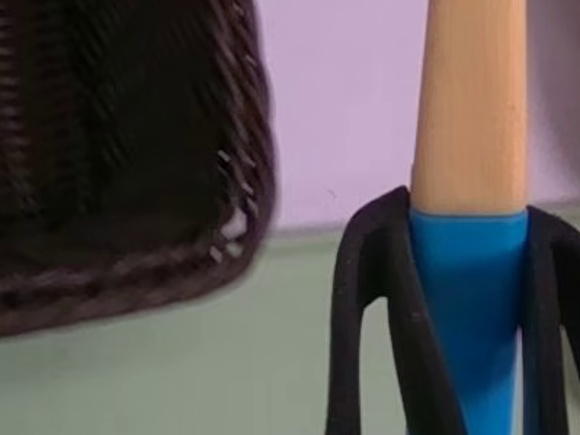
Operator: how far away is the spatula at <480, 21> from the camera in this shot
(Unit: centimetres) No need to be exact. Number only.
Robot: 11
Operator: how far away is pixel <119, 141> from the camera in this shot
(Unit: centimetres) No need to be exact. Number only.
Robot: 34
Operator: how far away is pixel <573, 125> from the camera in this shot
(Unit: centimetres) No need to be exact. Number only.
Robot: 44
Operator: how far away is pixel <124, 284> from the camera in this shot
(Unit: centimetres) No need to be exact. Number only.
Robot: 26
